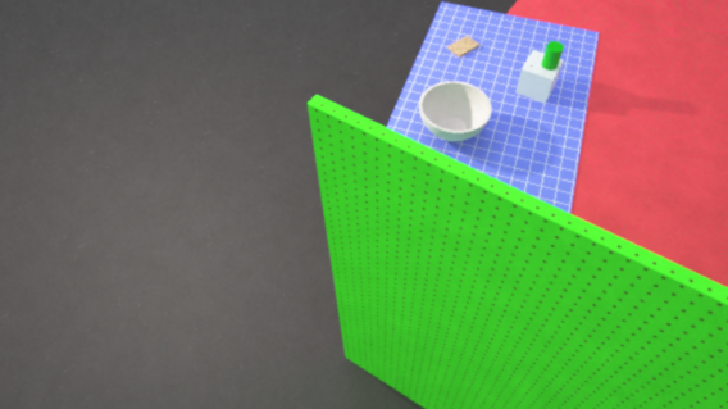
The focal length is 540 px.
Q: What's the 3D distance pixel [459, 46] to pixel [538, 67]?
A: 20.7 centimeters
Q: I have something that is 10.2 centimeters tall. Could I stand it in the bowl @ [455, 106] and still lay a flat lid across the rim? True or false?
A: False
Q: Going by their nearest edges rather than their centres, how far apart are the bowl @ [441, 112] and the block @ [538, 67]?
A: 10.8 centimeters
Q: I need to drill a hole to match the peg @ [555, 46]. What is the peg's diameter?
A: 3.3 centimeters
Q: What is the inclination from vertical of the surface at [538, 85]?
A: 0 degrees
